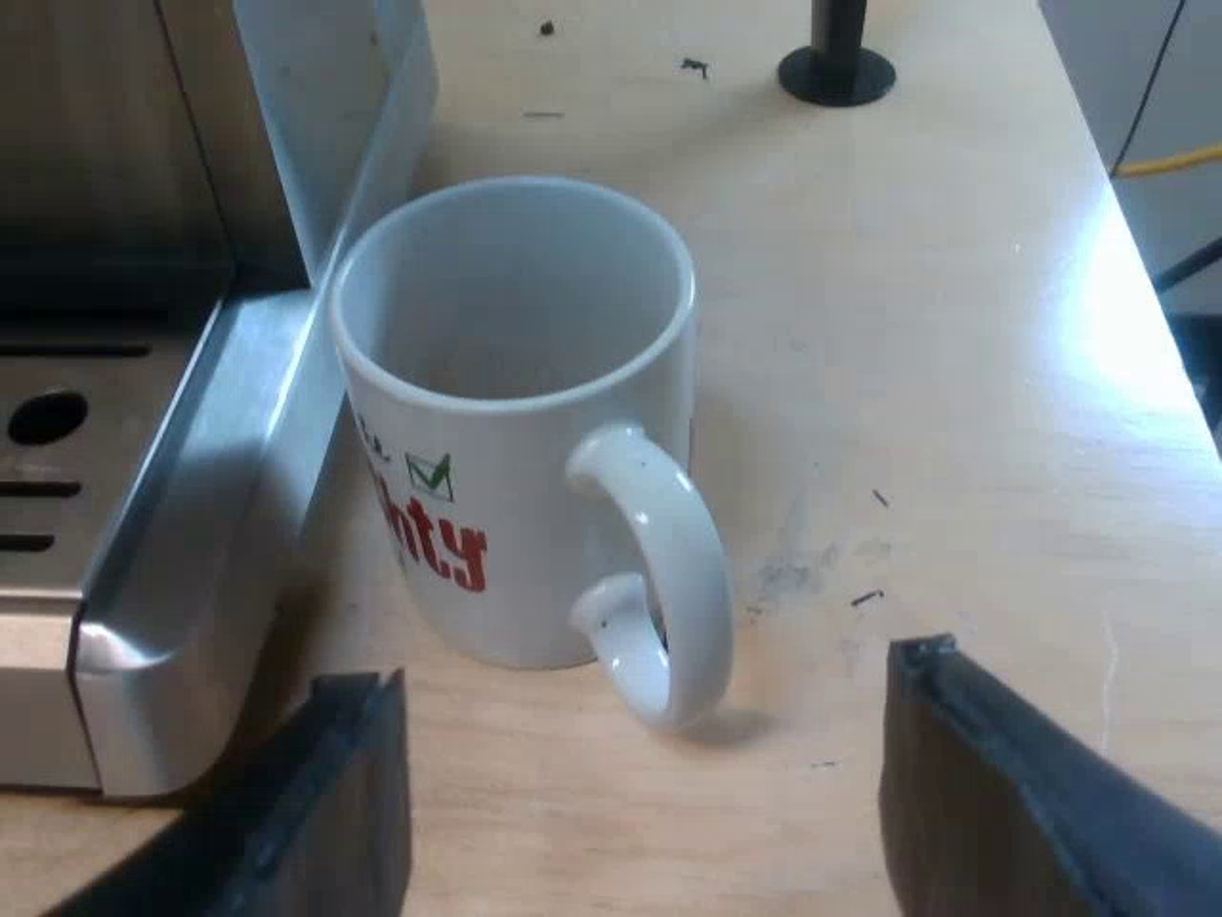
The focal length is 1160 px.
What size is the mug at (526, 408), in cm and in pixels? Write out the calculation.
Actual span: about 12.4 cm
Opposite edges: (501, 178), (555, 668)
Span in pixels = sqrt((555 - 501)^2 + (668 - 178)^2) = 493 px
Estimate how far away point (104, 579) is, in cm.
25.6
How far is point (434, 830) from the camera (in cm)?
27.5
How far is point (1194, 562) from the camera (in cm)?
32.5
